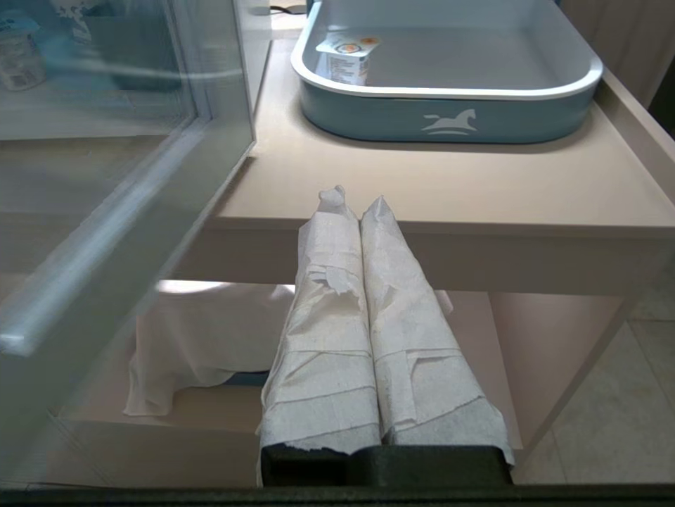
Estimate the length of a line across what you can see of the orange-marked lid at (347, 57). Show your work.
Real span ≈ 5.9 cm
Edges: (316, 50), (366, 62)
Span in the image = √((366 - 316)² + (62 - 50)²) = 51 px
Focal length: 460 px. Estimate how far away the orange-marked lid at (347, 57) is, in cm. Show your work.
Distance from the camera = focal length × real span / span in the image = 460 × 5.9 / 51 = 53.2 cm
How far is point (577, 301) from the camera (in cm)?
57.5
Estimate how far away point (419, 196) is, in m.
0.427
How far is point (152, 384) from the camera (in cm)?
79.3
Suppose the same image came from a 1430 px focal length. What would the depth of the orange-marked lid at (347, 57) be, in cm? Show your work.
Distance from the camera = focal length × real span / span in the image = 1430 × 5.9 / 51 = 165.4 cm
